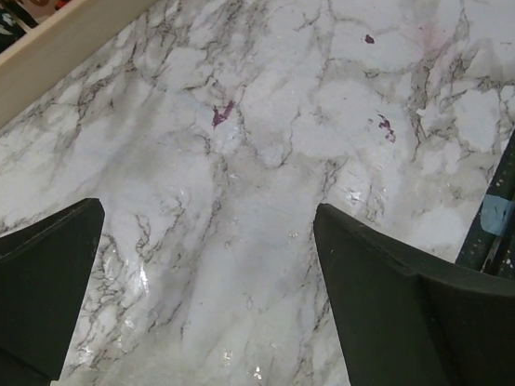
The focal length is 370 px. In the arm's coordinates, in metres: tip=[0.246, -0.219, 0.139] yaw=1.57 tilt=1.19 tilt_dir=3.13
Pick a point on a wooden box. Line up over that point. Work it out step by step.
Wooden box: pixel (4, 88)
Going straight down, the gripper lands at: (207, 244)
Gap right in the image ≈ -0.144 m
Gap up in the image ≈ 0.103 m
Image right, in the arm's axes = (cos(yaw), sin(yaw)) = (cos(1.57), sin(1.57)) = (0.001, 1.000)
Image up, in the arm's axes = (-sin(yaw), cos(yaw)) = (-1.000, 0.001)
Move = gap right × image right + gap up × image up = -0.144 × (0.001, 1.000) + 0.103 × (-1.000, 0.001) = (-0.103, -0.144) m
Goal = tip + move = (0.246, -0.219) + (-0.103, -0.144) = (0.143, -0.363) m
Length of the move = √((-0.103)² + (-0.144)²) = 0.177 m
Lined up to begin with (within 0.02 m)? 0.177 ≥ 0.02, so no
